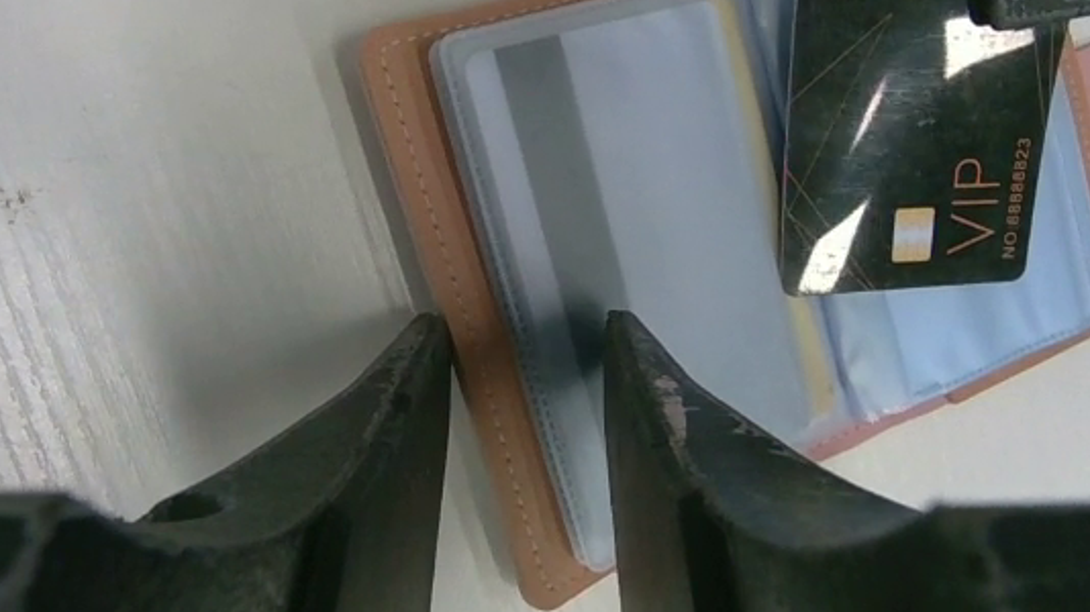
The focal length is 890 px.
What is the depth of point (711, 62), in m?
0.161
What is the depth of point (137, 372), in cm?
13.5
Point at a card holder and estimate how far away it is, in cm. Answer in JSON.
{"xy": [578, 105], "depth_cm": 15.1}
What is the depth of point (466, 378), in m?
0.152
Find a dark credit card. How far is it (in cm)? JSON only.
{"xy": [921, 88], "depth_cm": 16.4}
